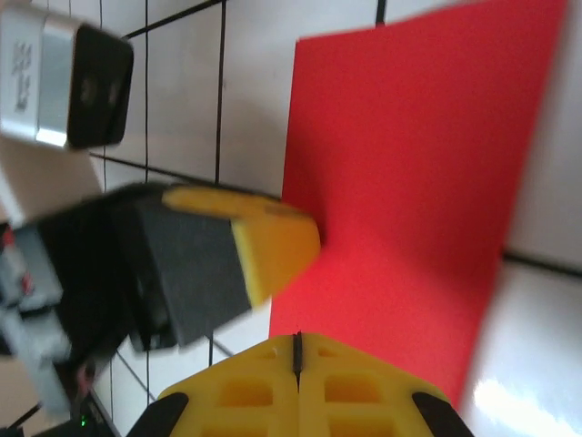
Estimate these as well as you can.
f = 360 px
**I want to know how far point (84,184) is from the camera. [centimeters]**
15.2 cm

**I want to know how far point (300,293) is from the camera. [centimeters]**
16.8 cm

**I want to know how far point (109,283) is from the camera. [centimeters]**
13.2 cm

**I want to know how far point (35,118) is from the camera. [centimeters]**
12.3 cm

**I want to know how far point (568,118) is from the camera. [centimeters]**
9.1 cm

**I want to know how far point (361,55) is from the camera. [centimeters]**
13.3 cm

